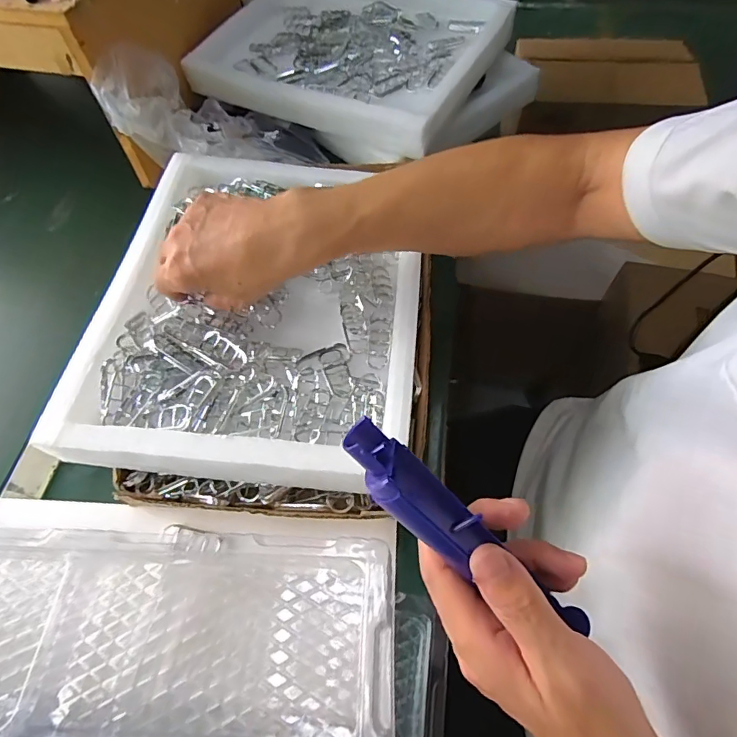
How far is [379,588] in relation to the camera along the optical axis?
0.984 ft

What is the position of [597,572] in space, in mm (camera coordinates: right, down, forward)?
(166, 148, 345)

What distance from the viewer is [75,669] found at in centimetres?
30.2

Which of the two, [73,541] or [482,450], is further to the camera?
[482,450]

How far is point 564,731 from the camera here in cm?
21.4

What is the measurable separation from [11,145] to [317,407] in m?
0.590

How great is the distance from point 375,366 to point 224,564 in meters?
0.193

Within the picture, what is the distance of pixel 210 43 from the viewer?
2.149 ft

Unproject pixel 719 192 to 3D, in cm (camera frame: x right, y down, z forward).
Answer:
(19.7, -9.9, 26.8)

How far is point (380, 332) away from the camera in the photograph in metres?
0.435

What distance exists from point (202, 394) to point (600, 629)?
347mm

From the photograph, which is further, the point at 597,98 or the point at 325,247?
the point at 597,98

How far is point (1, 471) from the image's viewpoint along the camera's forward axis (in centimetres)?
43.7

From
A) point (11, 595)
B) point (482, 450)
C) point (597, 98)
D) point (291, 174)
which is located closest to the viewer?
point (11, 595)

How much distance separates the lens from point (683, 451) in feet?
1.051

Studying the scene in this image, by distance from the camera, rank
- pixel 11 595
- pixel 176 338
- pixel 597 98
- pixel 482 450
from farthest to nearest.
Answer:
pixel 597 98 → pixel 482 450 → pixel 176 338 → pixel 11 595

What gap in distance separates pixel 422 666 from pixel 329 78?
0.646 meters

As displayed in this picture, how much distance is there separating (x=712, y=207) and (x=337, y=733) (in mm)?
383

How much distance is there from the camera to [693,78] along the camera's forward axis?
1462mm

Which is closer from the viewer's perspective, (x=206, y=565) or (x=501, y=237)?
(x=206, y=565)

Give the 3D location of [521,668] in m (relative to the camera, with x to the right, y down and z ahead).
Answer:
(0.071, 0.140, 0.222)

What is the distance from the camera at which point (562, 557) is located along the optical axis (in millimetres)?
266

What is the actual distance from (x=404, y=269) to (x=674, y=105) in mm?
1577
